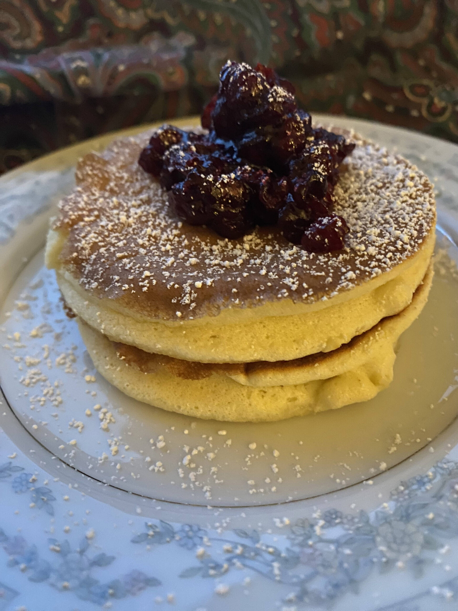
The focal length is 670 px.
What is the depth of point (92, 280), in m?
0.194
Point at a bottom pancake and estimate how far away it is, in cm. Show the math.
Pixel: (244, 382)
Opposite edges: (107, 379), (393, 362)
Span in pixels = √((393 − 107)² + (379 − 362)²) = 287 px
True span ≈ 8.4 cm
Depth = focal length × true span ÷ span in pixels = 670 × 8.4 ÷ 287 = 19.6 cm
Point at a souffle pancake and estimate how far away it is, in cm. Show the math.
Pixel: (245, 258)
Opposite edges: (46, 261), (431, 255)
Span in pixels = √((431 − 46)² + (261 − 255)²) = 385 px
True span ≈ 11.2 cm
Depth = focal length × true span ÷ span in pixels = 670 × 11.2 ÷ 385 = 19.5 cm
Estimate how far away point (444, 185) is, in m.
0.264
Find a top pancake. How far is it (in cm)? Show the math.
Pixel: (219, 267)
Opposite edges: (51, 246), (433, 228)
Span in pixels = √((433 − 51)² + (246 − 228)²) = 382 px
True span ≈ 11.1 cm
Depth = focal length × true span ÷ span in pixels = 670 × 11.1 ÷ 382 = 19.5 cm
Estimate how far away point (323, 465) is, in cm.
18.6
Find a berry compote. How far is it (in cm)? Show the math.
Pixel: (254, 162)
Opposite edges: (164, 126), (346, 223)
Span in pixels = √((346 − 164)² + (223 − 126)²) = 206 px
True span ≈ 6.0 cm
Depth = focal length × true span ÷ span in pixels = 670 × 6.0 ÷ 206 = 19.5 cm
